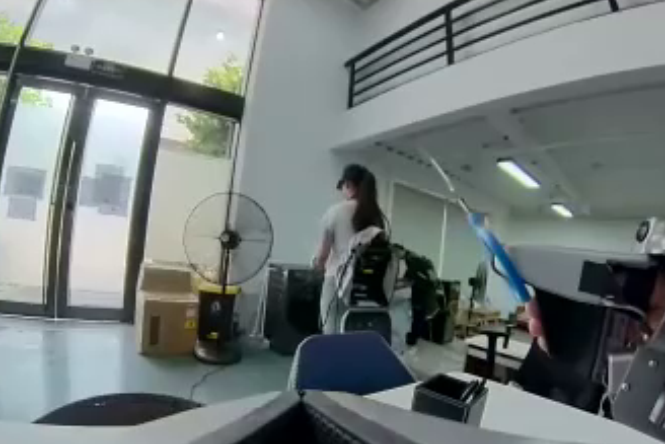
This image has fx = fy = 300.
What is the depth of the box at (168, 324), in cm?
263.1
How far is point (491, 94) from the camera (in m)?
2.17
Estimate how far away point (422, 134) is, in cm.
371.5
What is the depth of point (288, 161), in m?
3.77
